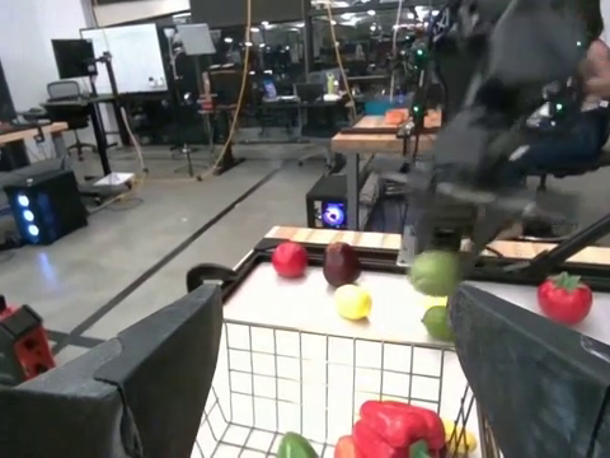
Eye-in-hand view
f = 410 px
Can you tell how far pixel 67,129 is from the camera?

I'd estimate 3.366 meters.

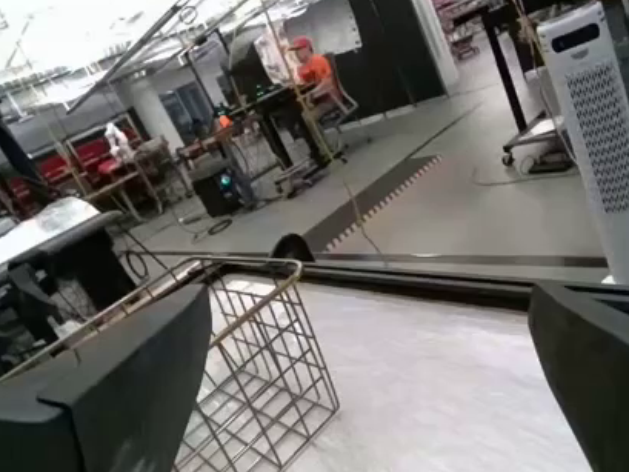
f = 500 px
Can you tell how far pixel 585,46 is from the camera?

I'd estimate 1.254 meters.

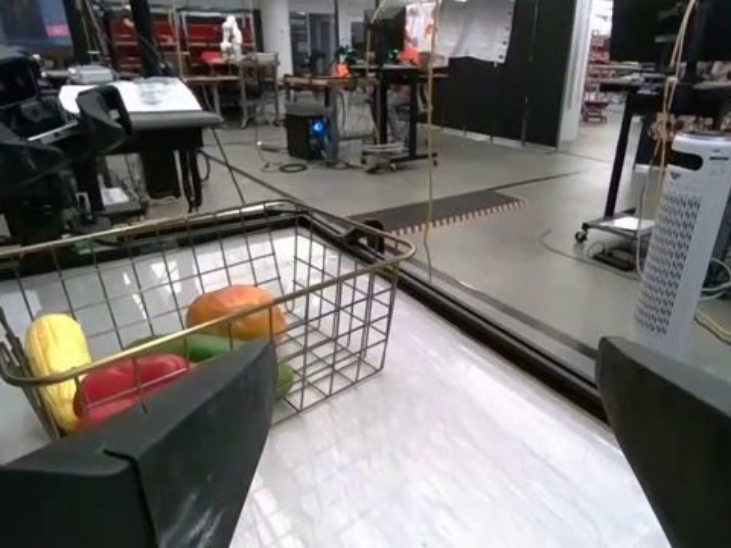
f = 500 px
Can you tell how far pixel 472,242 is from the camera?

I'd estimate 2.983 meters.

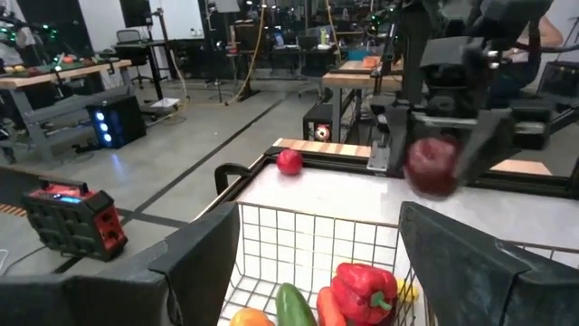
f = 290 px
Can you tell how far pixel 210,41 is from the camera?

I'd estimate 4.647 meters.

